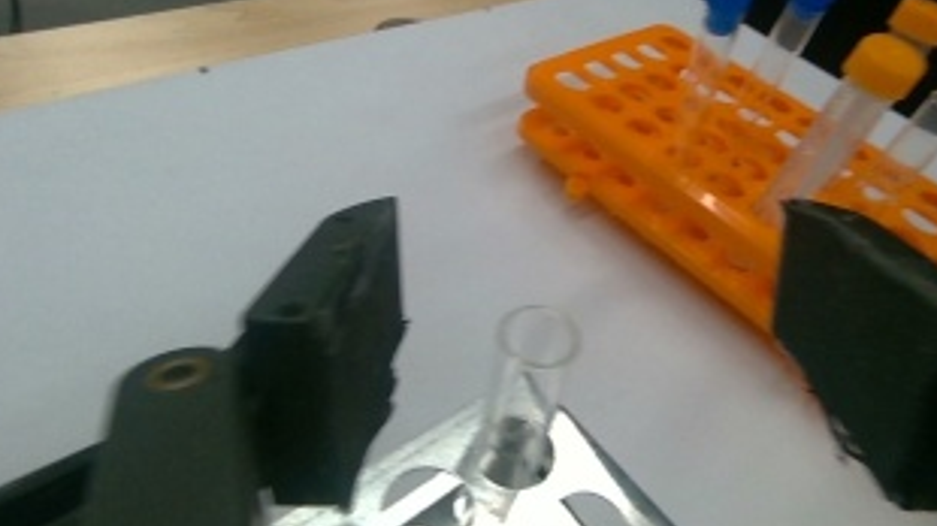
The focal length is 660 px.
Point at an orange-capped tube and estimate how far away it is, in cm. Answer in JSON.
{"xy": [884, 64], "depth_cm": 20.4}
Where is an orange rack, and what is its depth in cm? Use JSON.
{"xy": [599, 122], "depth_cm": 29.9}
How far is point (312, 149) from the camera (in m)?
0.317
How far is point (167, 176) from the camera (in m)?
0.284
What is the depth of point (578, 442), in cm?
14.9
